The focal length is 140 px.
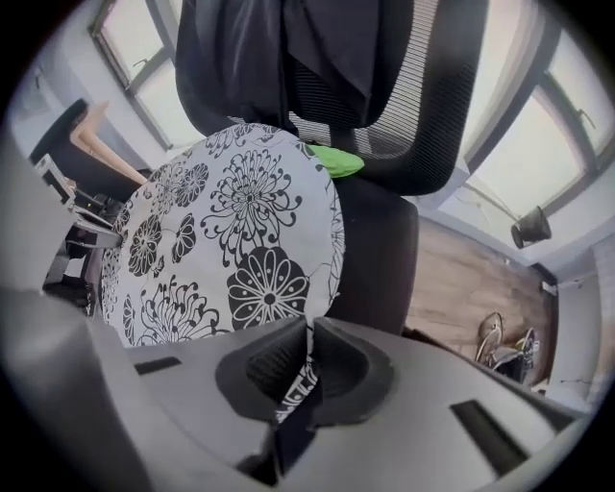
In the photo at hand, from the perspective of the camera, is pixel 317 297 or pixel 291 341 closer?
pixel 291 341

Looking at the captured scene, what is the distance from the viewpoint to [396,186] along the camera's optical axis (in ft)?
0.520

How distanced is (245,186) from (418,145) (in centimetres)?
18.6

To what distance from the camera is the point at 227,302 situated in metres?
0.124

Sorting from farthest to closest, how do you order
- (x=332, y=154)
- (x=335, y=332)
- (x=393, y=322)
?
(x=332, y=154), (x=393, y=322), (x=335, y=332)

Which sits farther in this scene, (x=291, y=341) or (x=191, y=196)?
(x=191, y=196)

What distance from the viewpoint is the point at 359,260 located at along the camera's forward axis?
0.426 ft

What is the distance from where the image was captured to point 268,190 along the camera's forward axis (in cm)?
13.9

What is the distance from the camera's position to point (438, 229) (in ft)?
2.024

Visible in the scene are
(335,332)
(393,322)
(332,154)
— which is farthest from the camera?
(332,154)

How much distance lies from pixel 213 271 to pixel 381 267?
0.167 meters

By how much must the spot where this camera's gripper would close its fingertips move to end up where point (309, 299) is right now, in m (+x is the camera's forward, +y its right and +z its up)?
(0.009, 0.007, 0.009)

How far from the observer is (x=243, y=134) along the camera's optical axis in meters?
0.152

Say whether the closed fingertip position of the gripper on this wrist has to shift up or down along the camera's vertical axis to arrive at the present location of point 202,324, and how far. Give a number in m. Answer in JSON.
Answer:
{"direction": "down", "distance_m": 0.027}

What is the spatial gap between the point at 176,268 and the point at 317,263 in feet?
0.547

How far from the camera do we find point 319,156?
0.456 feet

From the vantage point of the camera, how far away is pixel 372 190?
0.516 ft

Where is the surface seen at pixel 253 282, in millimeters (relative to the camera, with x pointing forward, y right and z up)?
(127, -52, -33)

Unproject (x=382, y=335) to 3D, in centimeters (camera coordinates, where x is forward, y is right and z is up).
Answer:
(7.2, 4.3, -5.3)

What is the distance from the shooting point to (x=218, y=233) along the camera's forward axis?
141mm

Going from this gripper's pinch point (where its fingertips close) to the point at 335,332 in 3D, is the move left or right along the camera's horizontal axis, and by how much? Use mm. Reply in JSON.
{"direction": "right", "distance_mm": 23}

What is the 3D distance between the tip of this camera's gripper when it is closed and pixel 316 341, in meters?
0.024

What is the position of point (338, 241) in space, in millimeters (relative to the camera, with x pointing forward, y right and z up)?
(119, 24, 4)

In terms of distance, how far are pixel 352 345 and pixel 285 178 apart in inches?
5.71

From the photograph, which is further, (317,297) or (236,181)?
(236,181)

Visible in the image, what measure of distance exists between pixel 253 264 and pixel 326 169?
0.113 meters

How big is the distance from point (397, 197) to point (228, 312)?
22.8 centimetres
